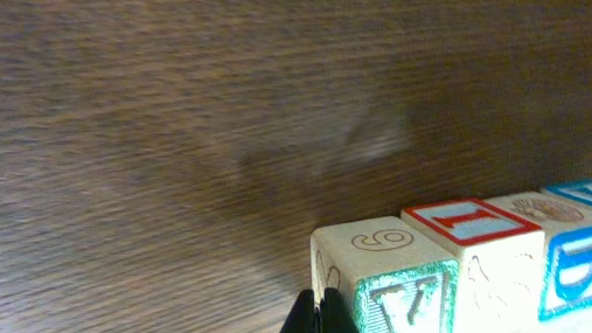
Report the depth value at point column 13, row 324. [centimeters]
9.3
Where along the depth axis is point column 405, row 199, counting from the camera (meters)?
0.122
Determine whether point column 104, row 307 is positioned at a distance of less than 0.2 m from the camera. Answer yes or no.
yes
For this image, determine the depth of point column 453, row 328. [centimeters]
9.8
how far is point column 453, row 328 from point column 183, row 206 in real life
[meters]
0.079
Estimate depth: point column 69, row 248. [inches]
3.7
